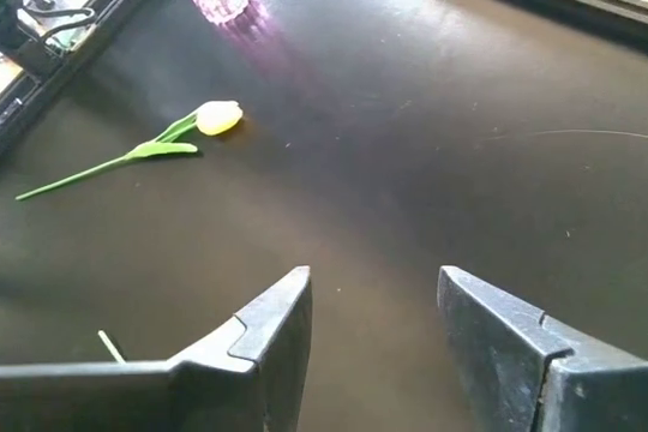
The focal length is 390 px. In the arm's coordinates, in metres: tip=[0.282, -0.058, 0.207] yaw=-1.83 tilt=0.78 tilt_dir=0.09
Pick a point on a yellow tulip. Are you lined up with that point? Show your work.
Yellow tulip: pixel (221, 113)
Spot straight below the gripper: (451, 334)
Error right in the image ≈ -0.222 m
Error up in the image ≈ 0.235 m
Image right, in the arm's axes = (cos(yaw), sin(yaw)) = (cos(-1.83), sin(-1.83)) = (-0.256, -0.967)
Image up, in the arm's axes = (-sin(yaw), cos(yaw)) = (0.967, -0.256)
Move = error right · image right + error up · image up = -0.222 · (-0.256, -0.967) + 0.235 · (0.967, -0.256) = (0.284, 0.155) m
Target = tip + move = (0.282, -0.058) + (0.284, 0.155) = (0.566, 0.097) m
Distance to move = √(0.284² + 0.155²) = 0.324 m
Lined up (within 0.02 m)? 0.324 ≥ 0.02, so no
